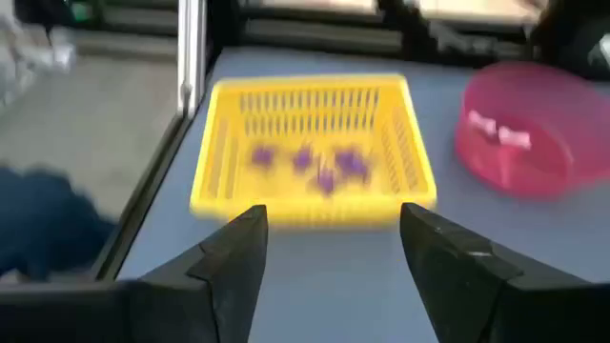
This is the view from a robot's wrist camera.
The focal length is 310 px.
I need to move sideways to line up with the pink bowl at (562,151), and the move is 21.6cm to the right.
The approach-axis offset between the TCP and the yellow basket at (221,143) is 13.8cm.
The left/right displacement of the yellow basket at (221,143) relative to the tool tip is 7.5cm to the left.
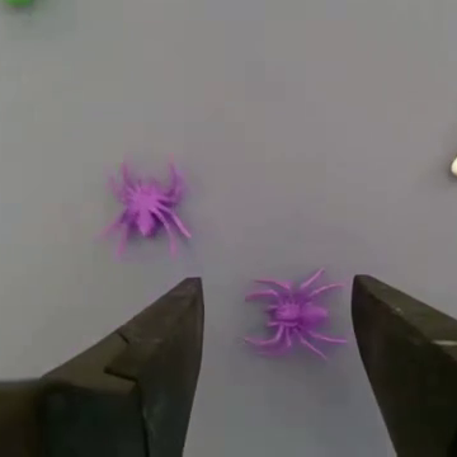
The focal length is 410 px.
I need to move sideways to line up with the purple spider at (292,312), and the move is 0.5cm to the right.
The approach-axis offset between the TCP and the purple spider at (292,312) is 1.5cm.
